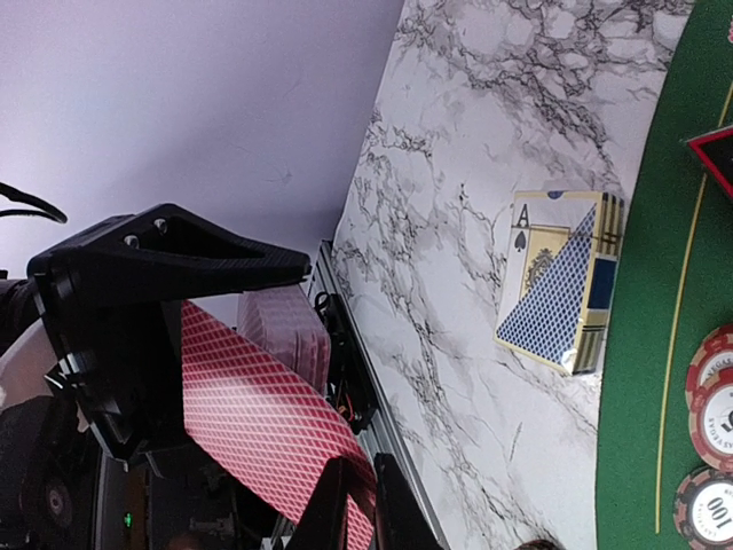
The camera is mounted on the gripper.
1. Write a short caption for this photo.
Robot gripper at a card table
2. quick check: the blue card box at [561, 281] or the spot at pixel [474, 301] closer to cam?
the blue card box at [561, 281]
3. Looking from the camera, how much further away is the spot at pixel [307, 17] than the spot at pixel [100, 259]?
326 millimetres
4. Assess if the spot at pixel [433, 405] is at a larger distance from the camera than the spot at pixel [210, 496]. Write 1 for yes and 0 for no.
0
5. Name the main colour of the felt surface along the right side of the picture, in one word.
Green
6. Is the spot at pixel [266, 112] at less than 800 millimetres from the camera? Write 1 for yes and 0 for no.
1
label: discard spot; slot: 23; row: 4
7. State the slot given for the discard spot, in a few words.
Slot 23
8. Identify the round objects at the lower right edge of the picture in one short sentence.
They are poker chips.
